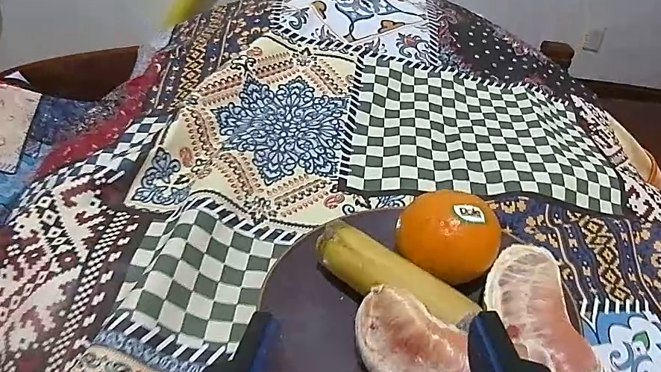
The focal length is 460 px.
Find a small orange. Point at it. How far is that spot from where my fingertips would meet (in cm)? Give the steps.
Where the fingertips would meet: pixel (377, 326), depth ≈ 13.1 cm
Small orange: pixel (449, 232), depth ≈ 26.7 cm
Ahead = object depth − fingertip depth = 26.7 − 13.1 = 13.6 cm
Right of the fingertips ≈ 4.2 cm
Down from the fingertips ≈ -2.0 cm
Straight-line distance = √(ahead² + right² + down²) = √(13.6² + 4.2² + (-2.0)²) = 14.4 cm
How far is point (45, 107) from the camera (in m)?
0.66
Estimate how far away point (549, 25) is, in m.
1.50
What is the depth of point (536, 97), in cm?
49.6
